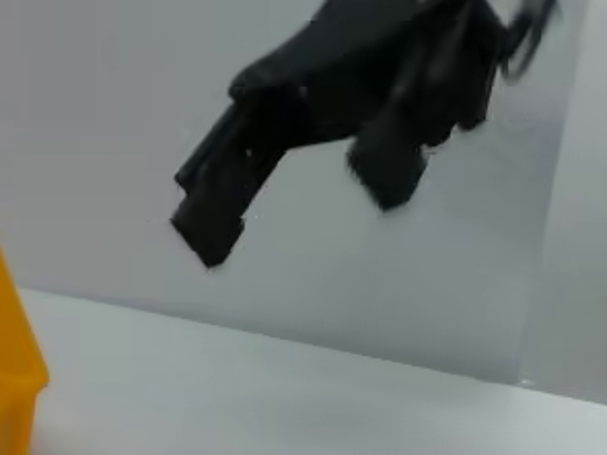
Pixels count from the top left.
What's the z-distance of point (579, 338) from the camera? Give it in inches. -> 102.2 in
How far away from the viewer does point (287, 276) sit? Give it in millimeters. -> 826 mm
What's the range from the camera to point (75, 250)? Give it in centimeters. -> 84.4 cm
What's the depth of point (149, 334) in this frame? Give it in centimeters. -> 78.9 cm
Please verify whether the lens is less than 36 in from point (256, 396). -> yes
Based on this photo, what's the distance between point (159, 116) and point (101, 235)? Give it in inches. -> 3.6 in
